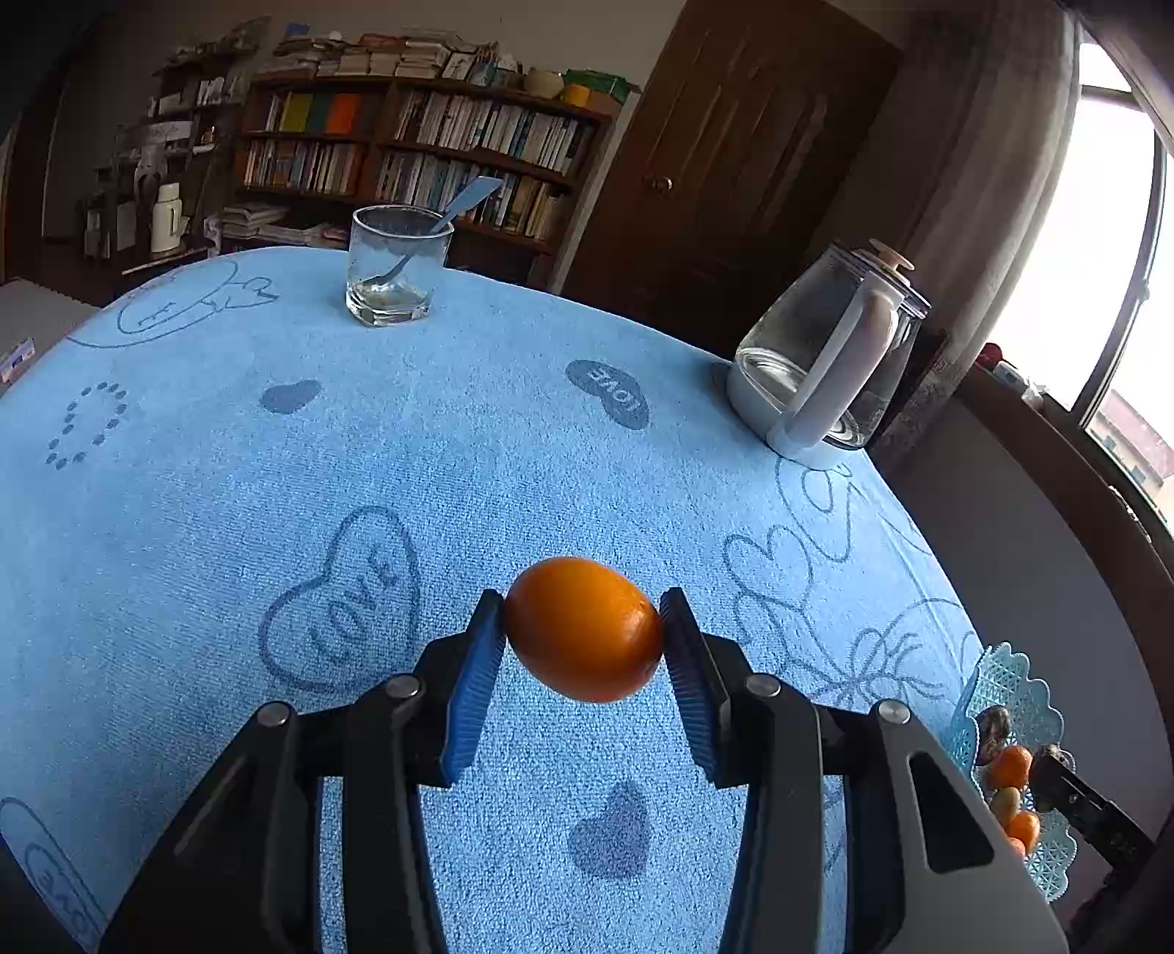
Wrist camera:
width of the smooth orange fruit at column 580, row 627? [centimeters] Around 4.2 cm, I'd say.
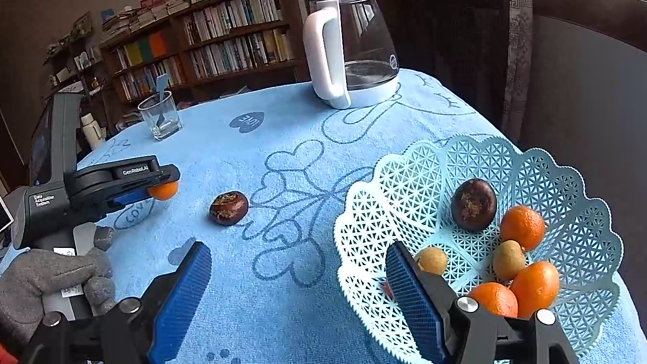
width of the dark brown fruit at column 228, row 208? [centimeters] Around 4.0 cm, I'd say.
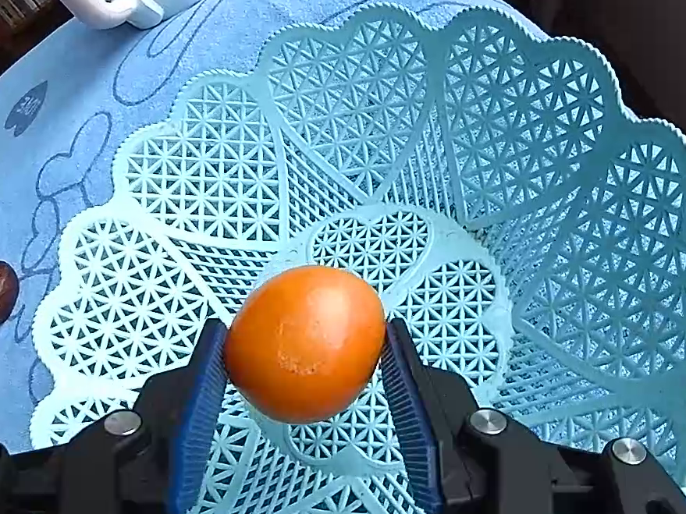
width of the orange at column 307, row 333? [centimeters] Around 3.4 cm, I'd say.
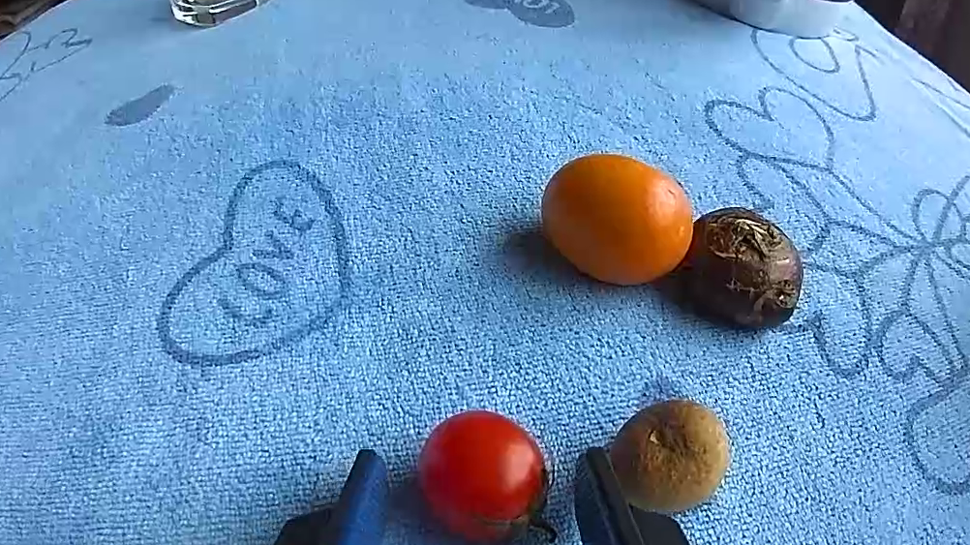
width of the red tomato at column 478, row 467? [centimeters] Around 2.5 cm, I'd say.
